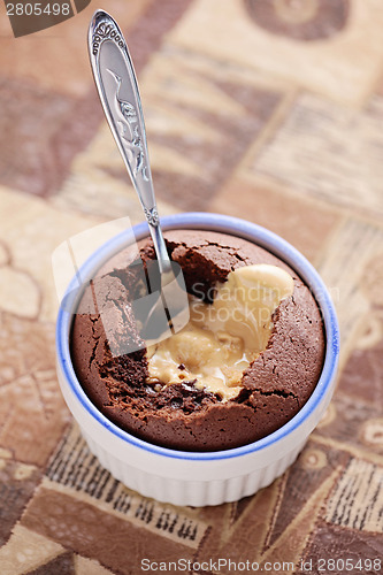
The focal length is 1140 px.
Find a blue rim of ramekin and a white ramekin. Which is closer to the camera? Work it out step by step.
Blue rim of ramekin: pixel (222, 228), depth ≈ 39.4 cm
White ramekin: pixel (181, 464), depth ≈ 35.1 cm
Compare the depths: 35.1 < 39.4
Answer: white ramekin
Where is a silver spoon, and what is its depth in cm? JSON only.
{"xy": [135, 160], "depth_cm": 35.9}
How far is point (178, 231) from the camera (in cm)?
38.8
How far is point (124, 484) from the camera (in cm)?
39.0
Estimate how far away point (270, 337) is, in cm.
36.1
